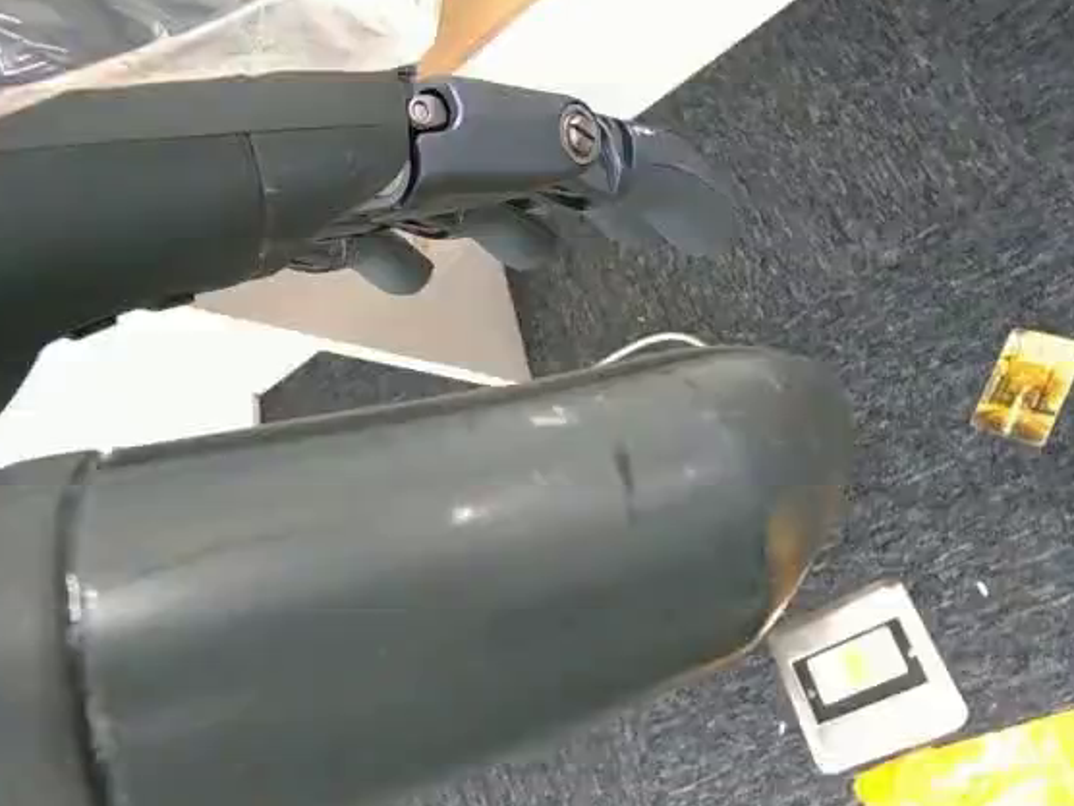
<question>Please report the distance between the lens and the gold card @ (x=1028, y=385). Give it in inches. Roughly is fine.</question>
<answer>Looks like 24 in.</answer>
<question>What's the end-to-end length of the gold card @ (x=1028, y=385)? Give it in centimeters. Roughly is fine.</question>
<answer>Looks like 8 cm.</answer>
